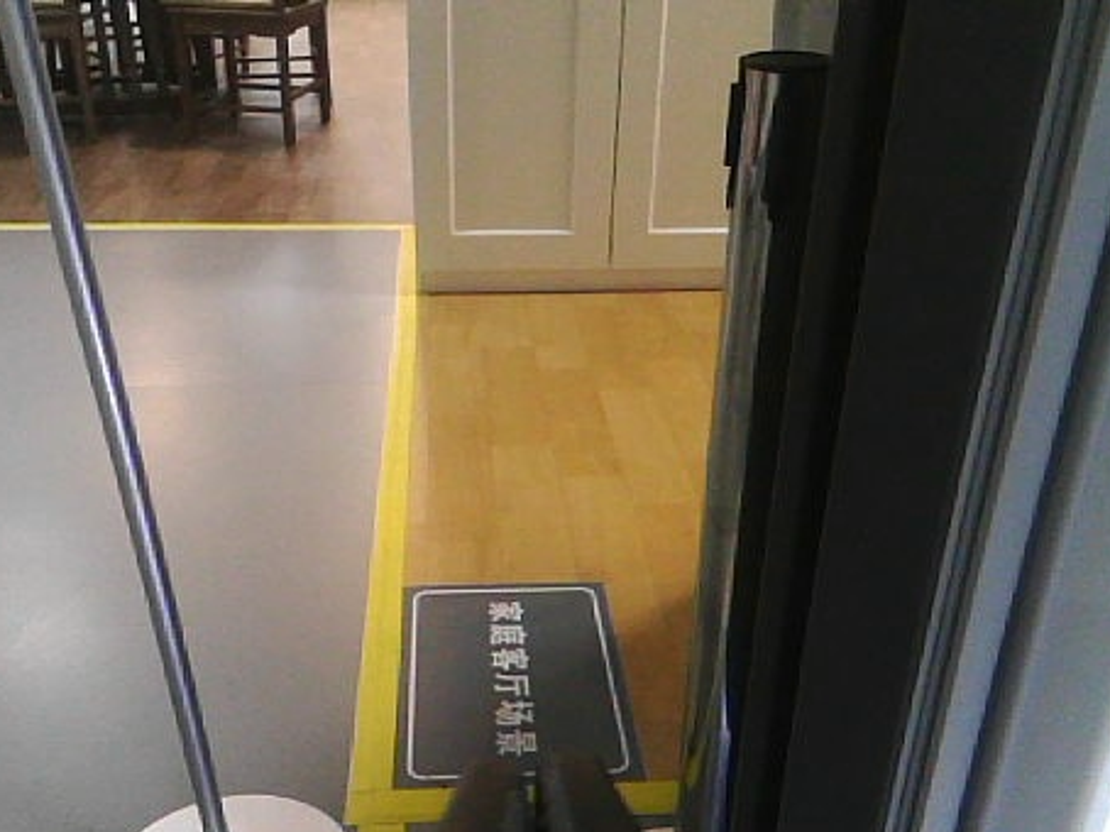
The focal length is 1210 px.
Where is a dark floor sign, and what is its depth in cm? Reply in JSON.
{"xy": [514, 674], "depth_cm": 170.4}
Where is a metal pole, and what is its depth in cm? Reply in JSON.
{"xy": [79, 280], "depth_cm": 94.7}
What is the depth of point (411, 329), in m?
2.878
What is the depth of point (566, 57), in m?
2.866
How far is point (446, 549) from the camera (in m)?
2.002
